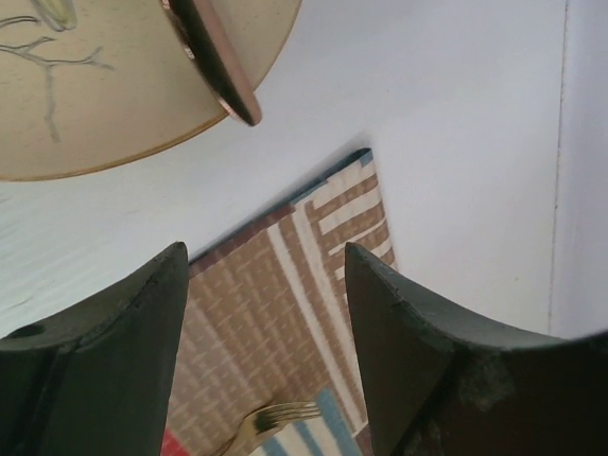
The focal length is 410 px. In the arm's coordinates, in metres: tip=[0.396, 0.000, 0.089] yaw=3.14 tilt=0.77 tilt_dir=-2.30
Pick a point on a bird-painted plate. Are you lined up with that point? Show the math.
Bird-painted plate: pixel (64, 76)
Spot straight below the gripper: (186, 199)
Error right in the picture: about -0.048 m
Error up in the picture: about 0.062 m
Picture right, in the arm's axes = (cos(yaw), sin(yaw)) = (cos(3.14), sin(3.14)) = (-1.000, 0.002)
Picture up, in the arm's axes = (-sin(yaw), cos(yaw)) = (-0.002, -1.000)
Move = error right * picture right + error up * picture up = -0.048 * (-1.000, 0.002) + 0.062 * (-0.002, -1.000) = (0.048, -0.062) m
Goal = tip + move = (0.396, 0.000) + (0.048, -0.062) = (0.444, -0.062) m
Distance to move = sqrt(0.048^2 + (-0.062)^2) = 0.078 m
Lined up (within 0.02 m)? 0.078 >= 0.02, so no
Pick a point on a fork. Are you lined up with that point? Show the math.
Fork: pixel (264, 419)
Spot straight below the gripper: (186, 199)
Error right in the picture: about 0.044 m
Error up in the picture: about -0.172 m
Picture right, in the arm's axes = (cos(yaw), sin(yaw)) = (cos(3.14), sin(3.14)) = (-1.000, 0.002)
Picture up, in the arm's axes = (-sin(yaw), cos(yaw)) = (-0.002, -1.000)
Move = error right * picture right + error up * picture up = 0.044 * (-1.000, 0.002) + (-0.172) * (-0.002, -1.000) = (-0.044, 0.172) m
Goal = tip + move = (0.396, 0.000) + (-0.044, 0.172) = (0.352, 0.172) m
Distance to move = sqrt((-0.044)^2 + 0.172^2) = 0.178 m
Lined up (within 0.02 m)? 0.178 >= 0.02, so no
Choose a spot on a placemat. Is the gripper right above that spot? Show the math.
Placemat: pixel (266, 338)
Spot straight below the gripper: (186, 199)
Error right in the picture: about 0.047 m
Error up in the picture: about -0.105 m
Picture right, in the arm's axes = (cos(yaw), sin(yaw)) = (cos(3.14), sin(3.14)) = (-1.000, 0.002)
Picture up, in the arm's axes = (-sin(yaw), cos(yaw)) = (-0.002, -1.000)
Move = error right * picture right + error up * picture up = 0.047 * (-1.000, 0.002) + (-0.105) * (-0.002, -1.000) = (-0.047, 0.105) m
Goal = tip + move = (0.396, 0.000) + (-0.047, 0.105) = (0.349, 0.105) m
Distance to move = sqrt((-0.047)^2 + 0.105^2) = 0.115 m
Lined up (within 0.02 m)? 0.115 >= 0.02, so no
